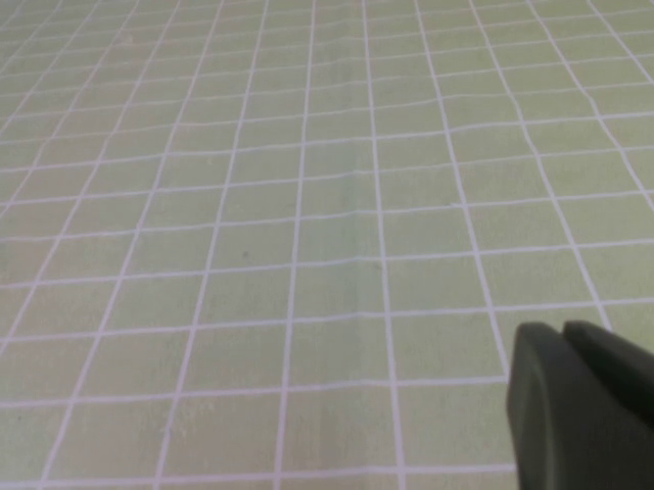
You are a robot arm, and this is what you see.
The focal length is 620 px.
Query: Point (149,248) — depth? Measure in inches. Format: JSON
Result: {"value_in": 14.1}
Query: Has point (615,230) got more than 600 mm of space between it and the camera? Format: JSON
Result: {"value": false}
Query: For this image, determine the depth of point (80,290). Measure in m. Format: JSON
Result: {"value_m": 0.338}
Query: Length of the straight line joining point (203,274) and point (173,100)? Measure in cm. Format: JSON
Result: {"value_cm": 20.9}
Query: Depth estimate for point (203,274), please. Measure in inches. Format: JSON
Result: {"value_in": 13.2}
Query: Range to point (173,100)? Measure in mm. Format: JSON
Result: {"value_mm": 488}
